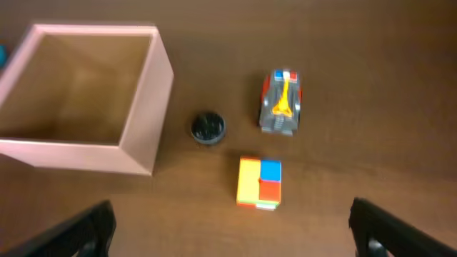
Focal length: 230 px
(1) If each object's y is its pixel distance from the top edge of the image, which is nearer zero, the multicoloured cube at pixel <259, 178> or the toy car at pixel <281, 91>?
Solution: the toy car
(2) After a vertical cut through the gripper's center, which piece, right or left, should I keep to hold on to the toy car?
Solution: right
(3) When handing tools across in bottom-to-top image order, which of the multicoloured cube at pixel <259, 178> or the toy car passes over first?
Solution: the multicoloured cube
